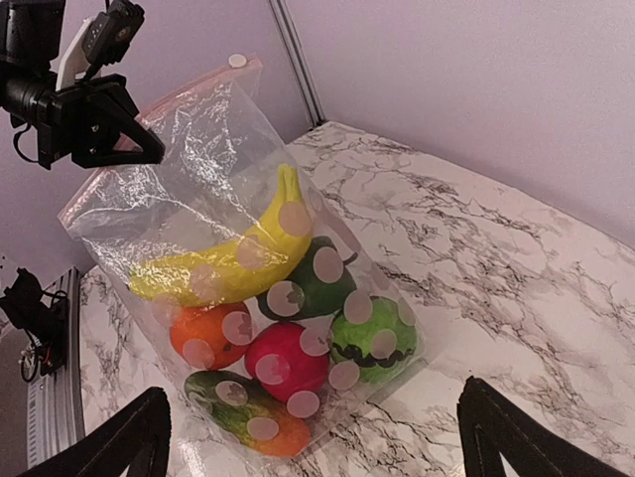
The distance separating the banana from the fingertips is 160 mm.
